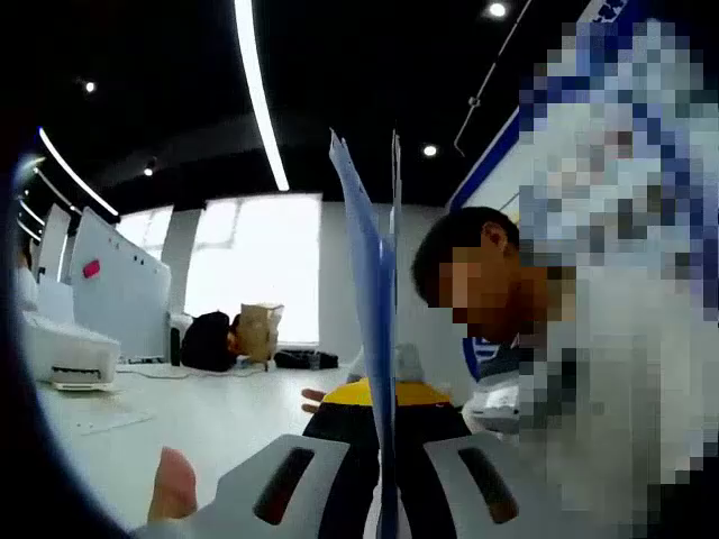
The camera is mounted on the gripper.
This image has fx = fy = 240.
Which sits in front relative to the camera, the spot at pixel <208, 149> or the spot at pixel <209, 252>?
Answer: The spot at pixel <208, 149>
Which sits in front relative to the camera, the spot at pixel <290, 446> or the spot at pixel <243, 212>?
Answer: The spot at pixel <290, 446>
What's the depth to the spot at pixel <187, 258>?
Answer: About 7.5 ft
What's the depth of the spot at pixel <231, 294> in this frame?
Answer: About 7.4 ft
